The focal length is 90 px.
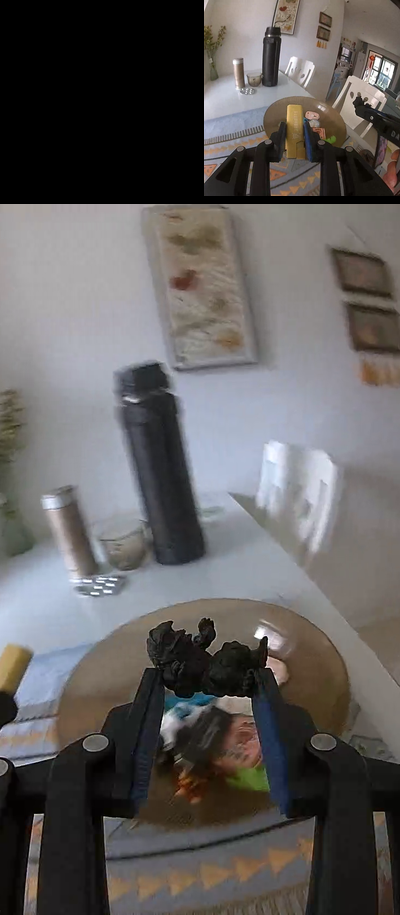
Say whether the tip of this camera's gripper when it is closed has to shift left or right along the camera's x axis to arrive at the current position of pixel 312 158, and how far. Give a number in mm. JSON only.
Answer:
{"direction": "right", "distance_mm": 21}

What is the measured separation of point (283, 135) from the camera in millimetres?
94

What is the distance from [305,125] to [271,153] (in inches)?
2.17

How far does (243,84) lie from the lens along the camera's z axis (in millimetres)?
498

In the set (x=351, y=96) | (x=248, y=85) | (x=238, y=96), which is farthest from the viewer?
(x=351, y=96)

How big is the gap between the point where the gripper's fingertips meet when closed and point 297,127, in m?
0.015

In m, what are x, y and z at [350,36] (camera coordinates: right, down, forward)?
(2.348, -2.905, 3.223)

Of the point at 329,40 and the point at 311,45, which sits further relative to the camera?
the point at 329,40

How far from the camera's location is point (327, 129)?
0.328 metres

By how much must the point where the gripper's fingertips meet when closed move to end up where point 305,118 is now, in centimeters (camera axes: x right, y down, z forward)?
(2.5, 4.2, 23.0)

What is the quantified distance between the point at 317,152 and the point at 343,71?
4492mm

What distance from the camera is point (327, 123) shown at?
348 mm

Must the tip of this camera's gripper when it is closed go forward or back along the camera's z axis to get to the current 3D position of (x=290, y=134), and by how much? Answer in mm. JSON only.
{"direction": "back", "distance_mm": 20}

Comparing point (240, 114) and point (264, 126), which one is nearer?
point (264, 126)

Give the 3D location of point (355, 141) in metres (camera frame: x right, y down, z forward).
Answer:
(0.225, 0.173, 0.308)

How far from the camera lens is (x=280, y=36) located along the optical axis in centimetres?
45.4

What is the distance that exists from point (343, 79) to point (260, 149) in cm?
450.2

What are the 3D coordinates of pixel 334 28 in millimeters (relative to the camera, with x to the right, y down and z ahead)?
(558, -1131, 1118)

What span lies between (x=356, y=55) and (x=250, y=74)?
5.357m

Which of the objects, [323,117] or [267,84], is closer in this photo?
[323,117]

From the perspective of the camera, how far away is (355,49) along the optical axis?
151.35 inches

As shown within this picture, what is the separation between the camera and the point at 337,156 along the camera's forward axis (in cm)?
6.7

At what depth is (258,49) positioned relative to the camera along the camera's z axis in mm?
759

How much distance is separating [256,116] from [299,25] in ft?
3.512

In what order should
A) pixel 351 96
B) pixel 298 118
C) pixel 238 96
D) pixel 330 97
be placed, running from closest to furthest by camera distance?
pixel 298 118 < pixel 238 96 < pixel 351 96 < pixel 330 97

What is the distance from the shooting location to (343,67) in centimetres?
377.6

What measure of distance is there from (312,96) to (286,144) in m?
0.478
